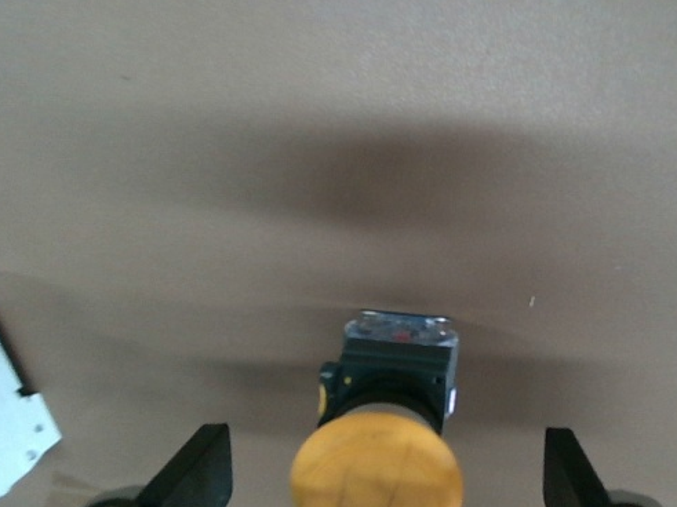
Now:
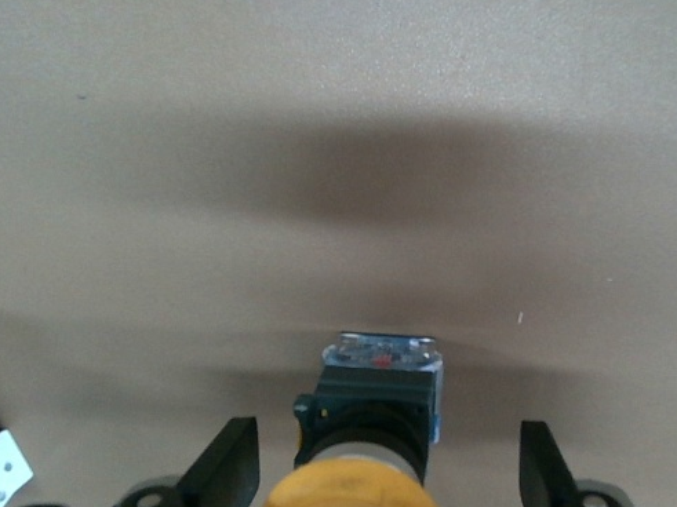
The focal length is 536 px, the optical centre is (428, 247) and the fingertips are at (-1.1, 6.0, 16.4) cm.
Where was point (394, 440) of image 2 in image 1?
[415, 404]
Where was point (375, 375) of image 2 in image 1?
[395, 348]
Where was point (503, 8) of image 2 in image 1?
[528, 7]
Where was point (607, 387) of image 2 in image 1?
[612, 371]
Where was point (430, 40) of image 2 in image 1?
[458, 35]
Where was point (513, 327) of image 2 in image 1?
[525, 310]
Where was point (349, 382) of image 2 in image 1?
[371, 353]
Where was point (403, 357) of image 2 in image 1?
[421, 334]
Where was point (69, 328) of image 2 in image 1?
[99, 297]
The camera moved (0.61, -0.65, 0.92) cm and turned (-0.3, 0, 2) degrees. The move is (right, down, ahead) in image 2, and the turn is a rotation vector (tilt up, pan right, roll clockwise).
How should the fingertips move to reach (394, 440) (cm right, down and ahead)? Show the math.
In image 1: (415, 404)
Lens distortion: small
Corrected for the turn = (415, 404) rotated by (0.3, 0, -2) degrees = (420, 401)
Parallax in y = 401 - 440 = -39 px
Pixels from centre = 401 - 247 = 154 px
Depth = (focal length * move down - pixels from centre * move ahead) / parallax = (536 * (-0.65) - 154 * 0.92) / (-39) = (-348.4 - 141.68) / (-39) = -490.08 / (-39) = 12.6 cm
Right of the camera = (x - centre x) * depth / focal length = (394 - 428) * 12.6 / 536 = -0.8 cm
Down from the camera = (y - centre y) * depth / focal length = (440 - 247) * 12.6 / 536 = 4.5 cm
Offset = (right, down, depth) - fingertips = (-0.8, 4.5, 12.6) - (-1.1, 6.0, 16.4) = (0.3, -1.5, -3.8) cm
Between the fingers? no
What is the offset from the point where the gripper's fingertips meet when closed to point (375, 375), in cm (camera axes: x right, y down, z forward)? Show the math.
In image 1: (395, 348)
Lens distortion: small
Corrected for the turn = (395, 348) rotated by (0.3, 0, -2) degrees = (399, 346)
Parallax in y = 346 - 375 = -29 px
Pixels from centre = 346 - 247 = 99 px
Depth = (focal length * move down - pixels from centre * move ahead) / parallax = (536 * (-0.65) - 99 * 0.92) / (-29) = (-348.4 - 91.08) / (-29) = -439.48 / (-29) = 15.2 cm
Right of the camera = (x - centre x) * depth / focal length = (375 - 428) * 15.2 / 536 = -1.5 cm
Down from the camera = (y - centre y) * depth / focal length = (375 - 247) * 15.2 / 536 = 3.6 cm
Offset = (right, down, depth) - fingertips = (-1.5, 3.6, 15.2) - (-1.1, 6.0, 16.4) = (-0.4, -2.4, -1.2) cm
Between the fingers? no
